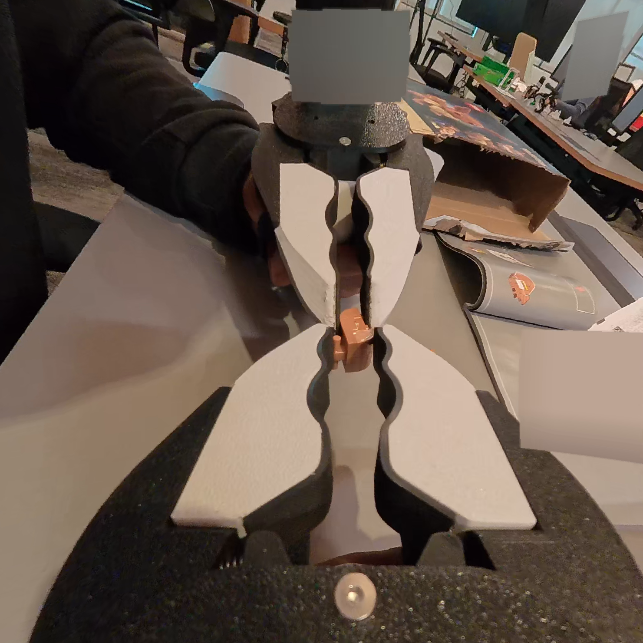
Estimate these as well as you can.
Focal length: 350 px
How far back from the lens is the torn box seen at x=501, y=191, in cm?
59.4 cm
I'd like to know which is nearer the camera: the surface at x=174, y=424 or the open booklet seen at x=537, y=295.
the surface at x=174, y=424
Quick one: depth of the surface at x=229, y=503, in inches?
2.5 in
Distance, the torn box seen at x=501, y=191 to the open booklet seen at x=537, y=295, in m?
0.365 m
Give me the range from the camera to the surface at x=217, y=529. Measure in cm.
6.1 cm
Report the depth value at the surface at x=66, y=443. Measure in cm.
16.5 cm
